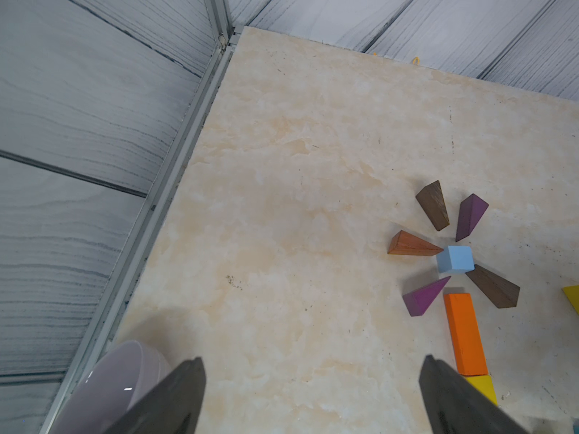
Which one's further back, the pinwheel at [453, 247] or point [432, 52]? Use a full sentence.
Of the two, the pinwheel at [453, 247] and point [432, 52], the farther is point [432, 52].
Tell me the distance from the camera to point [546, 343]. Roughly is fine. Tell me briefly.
The camera sees point [546, 343] at a depth of 28 cm.
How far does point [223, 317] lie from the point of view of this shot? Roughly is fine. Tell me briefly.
The depth of point [223, 317] is 30 cm.
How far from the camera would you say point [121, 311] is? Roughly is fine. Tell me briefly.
The scene depth at point [121, 311] is 32 cm.
